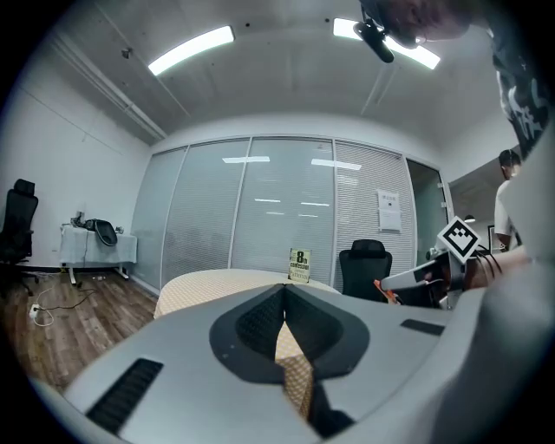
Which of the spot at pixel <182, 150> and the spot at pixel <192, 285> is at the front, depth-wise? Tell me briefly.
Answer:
the spot at pixel <192, 285>
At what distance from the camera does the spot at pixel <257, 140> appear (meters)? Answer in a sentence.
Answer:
Its depth is about 1.60 m.
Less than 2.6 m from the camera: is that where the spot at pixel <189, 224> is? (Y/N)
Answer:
Y.
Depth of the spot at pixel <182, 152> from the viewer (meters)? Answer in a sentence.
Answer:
The spot at pixel <182, 152> sits about 1.72 m away.
